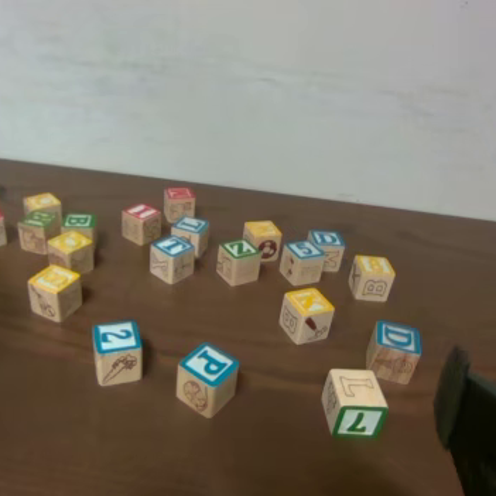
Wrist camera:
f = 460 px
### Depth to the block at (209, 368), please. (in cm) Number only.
29

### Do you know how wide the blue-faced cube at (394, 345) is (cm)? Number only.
4

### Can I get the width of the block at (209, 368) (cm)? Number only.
4

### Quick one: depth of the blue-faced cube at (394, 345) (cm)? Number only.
33

